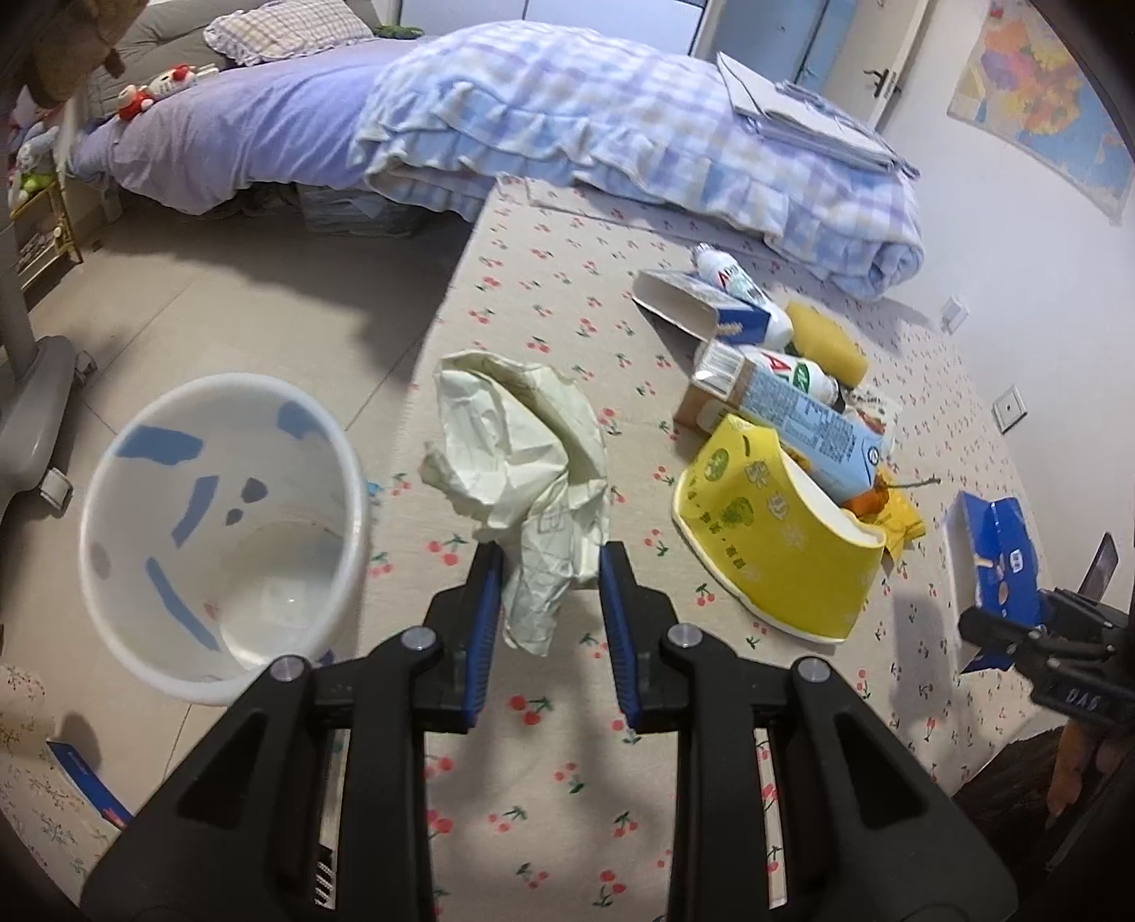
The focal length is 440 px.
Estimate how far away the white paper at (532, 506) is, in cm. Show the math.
Physical span ≈ 4.7 cm
Endpoints: (444, 493), (608, 518)
Apparent span = √((608 - 444)² + (518 - 493)²) = 166 px
Distance from the camera = focal length × physical span / apparent span = 440 × 4.7 / 166 = 12.5 cm
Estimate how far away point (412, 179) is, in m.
0.48
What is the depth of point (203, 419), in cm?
21.4
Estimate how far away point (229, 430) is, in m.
0.23
